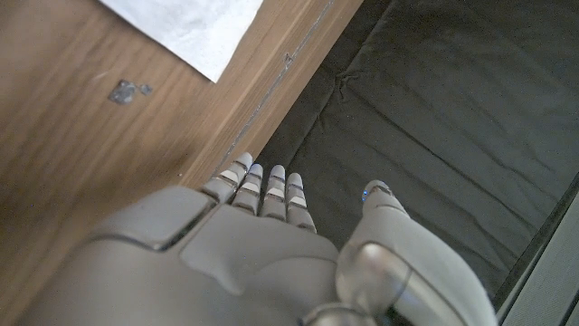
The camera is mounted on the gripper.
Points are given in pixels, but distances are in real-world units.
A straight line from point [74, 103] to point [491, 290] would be 96 cm long.
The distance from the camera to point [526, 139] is 61 cm.
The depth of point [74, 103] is 9 cm.
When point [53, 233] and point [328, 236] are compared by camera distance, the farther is point [328, 236].
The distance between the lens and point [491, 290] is 62 cm.
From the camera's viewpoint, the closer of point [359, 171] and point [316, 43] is point [316, 43].
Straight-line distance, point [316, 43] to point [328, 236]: 47 cm.
